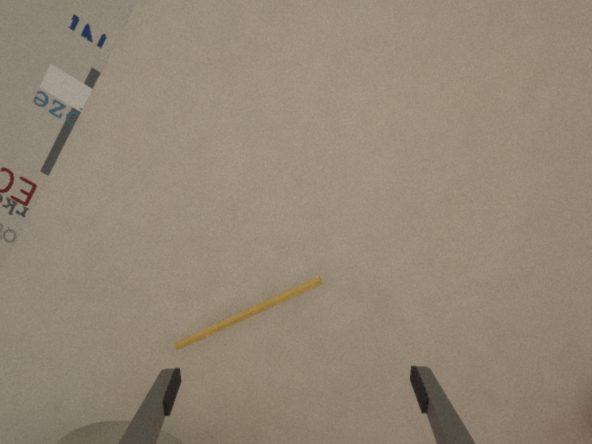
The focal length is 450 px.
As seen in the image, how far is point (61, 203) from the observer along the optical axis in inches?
7.13

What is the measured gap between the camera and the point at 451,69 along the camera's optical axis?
0.552 feet

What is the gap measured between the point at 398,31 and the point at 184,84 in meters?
0.081

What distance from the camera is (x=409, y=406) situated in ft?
0.743

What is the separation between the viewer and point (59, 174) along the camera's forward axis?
17.7cm

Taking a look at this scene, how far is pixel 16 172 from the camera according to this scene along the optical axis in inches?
6.91

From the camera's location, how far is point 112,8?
156 millimetres

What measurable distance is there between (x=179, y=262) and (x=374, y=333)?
9.5 cm

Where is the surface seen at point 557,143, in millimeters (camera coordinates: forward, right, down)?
(180, 105, -32)

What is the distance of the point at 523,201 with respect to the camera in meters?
0.189

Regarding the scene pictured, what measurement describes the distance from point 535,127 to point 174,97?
14.2 cm

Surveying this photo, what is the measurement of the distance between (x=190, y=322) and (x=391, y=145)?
117mm

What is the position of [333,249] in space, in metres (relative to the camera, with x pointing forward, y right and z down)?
(0.193, 0.016, 0.012)

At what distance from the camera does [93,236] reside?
0.187 meters

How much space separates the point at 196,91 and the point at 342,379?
0.148 m

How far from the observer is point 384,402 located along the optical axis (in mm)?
225

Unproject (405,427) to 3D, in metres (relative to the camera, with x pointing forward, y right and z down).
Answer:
(0.232, 0.056, 0.106)

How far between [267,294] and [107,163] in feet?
0.283
